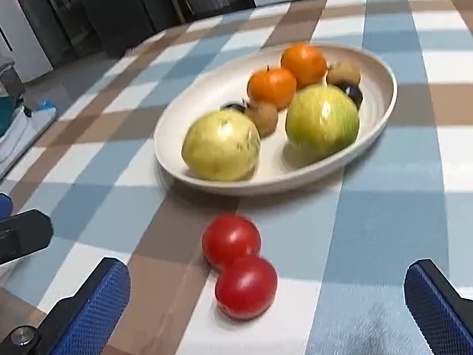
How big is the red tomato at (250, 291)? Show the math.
Physical size: about 2.8 cm
Endpoints: (226, 266), (267, 308)
Apparent size = sqrt((267 - 226)^2 + (308 - 266)^2) = 59 px
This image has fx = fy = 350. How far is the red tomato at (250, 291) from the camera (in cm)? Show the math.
Depth = focal length * physical size / apparent size = 350 * 2.8 / 59 = 16.6 cm
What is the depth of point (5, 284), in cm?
23.2
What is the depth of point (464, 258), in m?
0.16
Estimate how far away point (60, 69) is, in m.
2.77
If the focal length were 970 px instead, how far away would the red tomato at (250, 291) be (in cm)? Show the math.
Depth = focal length * physical size / apparent size = 970 * 2.8 / 59 = 46.0 cm
